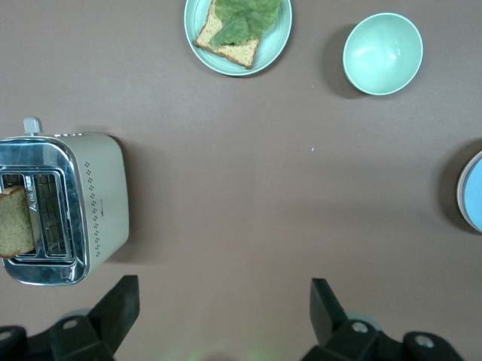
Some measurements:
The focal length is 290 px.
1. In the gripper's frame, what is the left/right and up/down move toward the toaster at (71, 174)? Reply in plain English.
Approximately 255 millimeters to the left and 51 millimeters up.
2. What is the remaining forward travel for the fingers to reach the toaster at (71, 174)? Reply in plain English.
About 286 millimeters.
